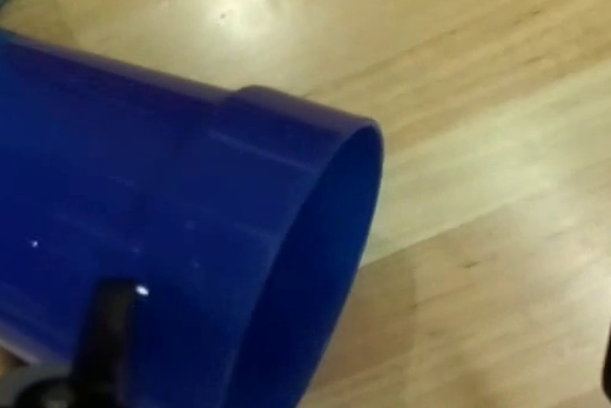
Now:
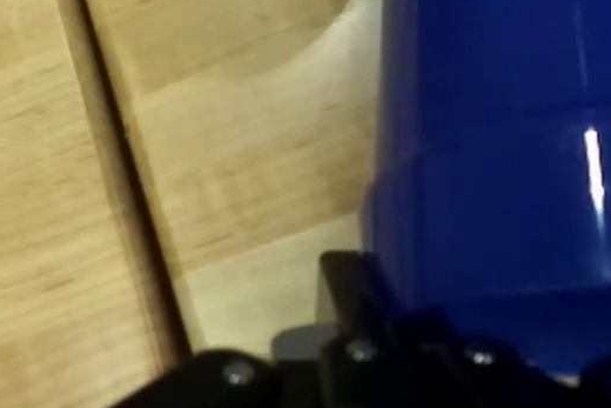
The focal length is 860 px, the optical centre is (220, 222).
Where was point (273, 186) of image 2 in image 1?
hidden
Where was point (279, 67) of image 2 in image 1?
hidden
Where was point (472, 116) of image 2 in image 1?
moved
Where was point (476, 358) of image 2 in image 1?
on the gripper
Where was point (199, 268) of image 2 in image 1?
hidden
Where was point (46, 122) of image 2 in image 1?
out of view
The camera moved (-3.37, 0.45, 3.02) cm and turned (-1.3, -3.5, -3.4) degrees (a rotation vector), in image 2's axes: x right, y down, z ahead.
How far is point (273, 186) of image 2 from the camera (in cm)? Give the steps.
Match in image 1: hidden, so can't triangulate
Depth ≈ 23.4 cm
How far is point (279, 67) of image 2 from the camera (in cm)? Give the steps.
Match in image 1: hidden, so can't triangulate
Depth ≈ 24.1 cm
